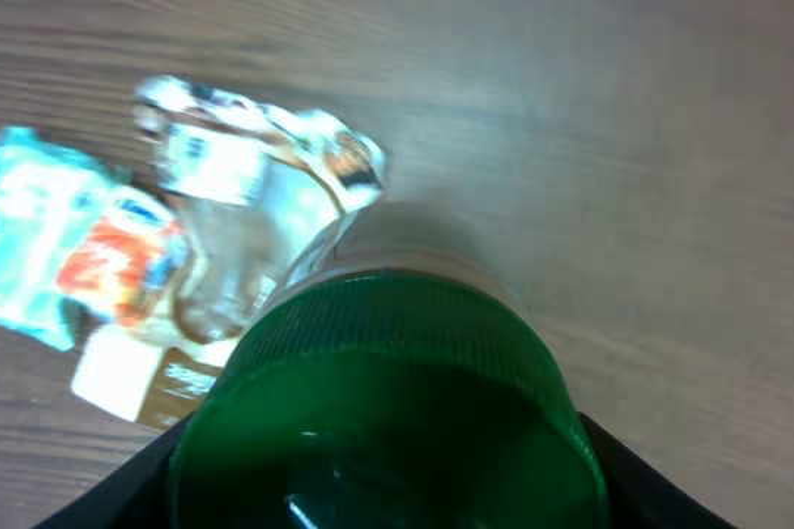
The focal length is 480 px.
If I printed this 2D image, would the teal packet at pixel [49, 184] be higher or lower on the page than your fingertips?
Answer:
higher
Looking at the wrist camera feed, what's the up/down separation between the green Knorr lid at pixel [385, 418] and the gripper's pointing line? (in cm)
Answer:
up 2.8 centimeters
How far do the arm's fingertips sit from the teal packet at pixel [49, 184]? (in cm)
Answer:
about 30.5 centimeters
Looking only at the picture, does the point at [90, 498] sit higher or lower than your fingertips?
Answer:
lower
